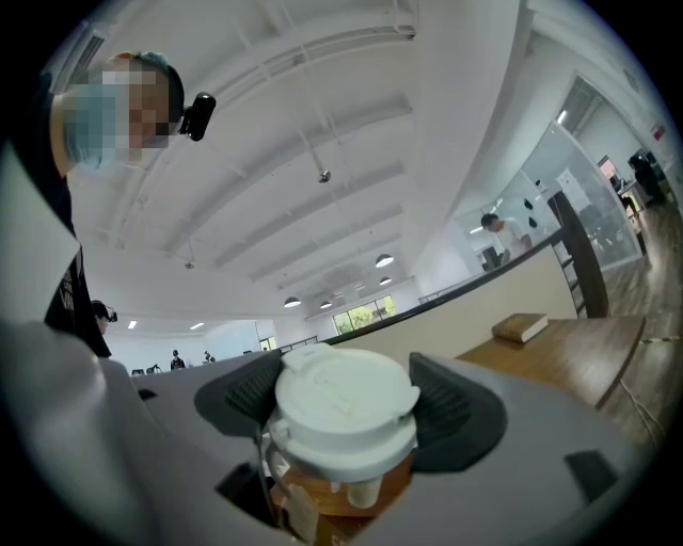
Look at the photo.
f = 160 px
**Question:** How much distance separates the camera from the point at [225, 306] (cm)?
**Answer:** That's 396.1cm.

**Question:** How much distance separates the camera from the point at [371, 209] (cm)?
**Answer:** That's 398.8cm.

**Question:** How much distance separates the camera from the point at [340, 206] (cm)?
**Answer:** That's 358.3cm.

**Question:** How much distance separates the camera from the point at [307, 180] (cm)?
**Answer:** That's 272.8cm.

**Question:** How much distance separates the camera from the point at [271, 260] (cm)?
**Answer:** That's 448.7cm.

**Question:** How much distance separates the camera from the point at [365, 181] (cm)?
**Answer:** That's 317.8cm.

